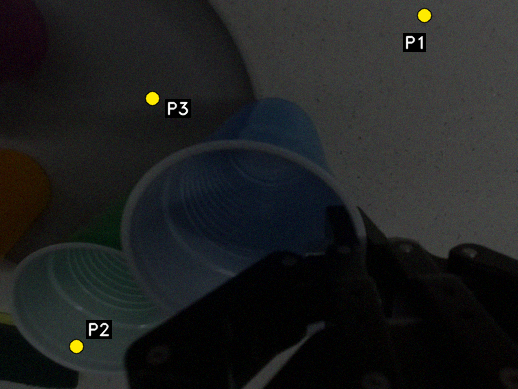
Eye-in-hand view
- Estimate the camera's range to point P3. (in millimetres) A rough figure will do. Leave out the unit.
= 284
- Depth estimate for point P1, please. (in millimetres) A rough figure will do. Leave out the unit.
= 255
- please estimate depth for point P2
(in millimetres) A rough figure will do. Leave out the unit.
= 240
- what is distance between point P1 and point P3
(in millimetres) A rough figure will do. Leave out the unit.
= 193
